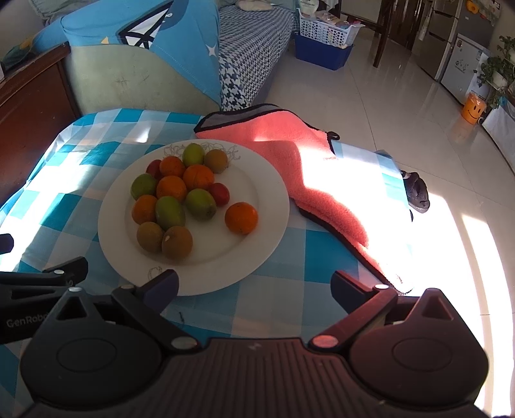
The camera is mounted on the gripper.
The pink towel at pixel <299, 160> from the white plate at pixel <257, 179>, distance? Use inches. Digits only. 2.1
Next: the single orange at pixel <241, 217> or the pink towel at pixel <299, 160>, which is closer to the camera? single orange
How wide should I open the fingers to get around the single orange at pixel <241, 217>? Use inches. Digits only. 1.2
